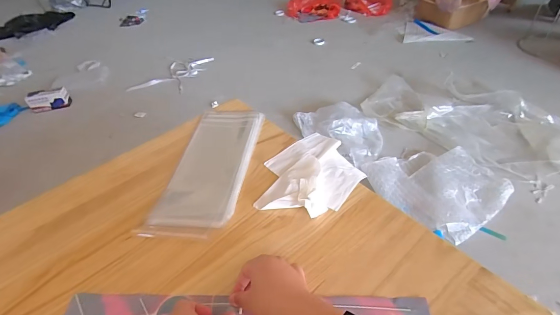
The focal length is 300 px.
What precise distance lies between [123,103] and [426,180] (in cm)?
166.8

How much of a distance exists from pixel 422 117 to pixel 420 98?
109 mm

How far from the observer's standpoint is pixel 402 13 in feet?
6.644

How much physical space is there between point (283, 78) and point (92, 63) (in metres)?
1.394

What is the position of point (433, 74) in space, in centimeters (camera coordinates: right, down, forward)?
(76.7, -41.6, 151.7)

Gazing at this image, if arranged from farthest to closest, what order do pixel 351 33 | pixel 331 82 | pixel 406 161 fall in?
pixel 351 33
pixel 331 82
pixel 406 161

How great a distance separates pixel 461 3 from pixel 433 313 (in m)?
1.892

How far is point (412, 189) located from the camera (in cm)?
114.1

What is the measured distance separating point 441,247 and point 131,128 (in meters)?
1.598

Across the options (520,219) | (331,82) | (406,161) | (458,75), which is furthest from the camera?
(331,82)

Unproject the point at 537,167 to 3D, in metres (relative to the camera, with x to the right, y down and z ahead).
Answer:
(0.926, 0.036, 1.092)

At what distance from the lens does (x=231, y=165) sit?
2.094 feet

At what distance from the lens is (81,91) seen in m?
1.889

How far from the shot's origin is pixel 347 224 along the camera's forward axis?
1.714ft

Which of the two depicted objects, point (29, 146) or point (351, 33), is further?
point (351, 33)

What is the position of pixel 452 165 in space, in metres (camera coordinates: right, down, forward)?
(0.673, 0.033, 1.185)

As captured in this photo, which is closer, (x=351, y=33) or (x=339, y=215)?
(x=339, y=215)

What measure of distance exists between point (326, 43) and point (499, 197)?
1378 mm

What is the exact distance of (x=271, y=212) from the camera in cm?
55.3

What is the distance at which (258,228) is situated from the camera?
532mm

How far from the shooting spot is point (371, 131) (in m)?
1.377

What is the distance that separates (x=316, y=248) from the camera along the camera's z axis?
49.2 centimetres

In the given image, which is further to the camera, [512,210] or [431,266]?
[512,210]
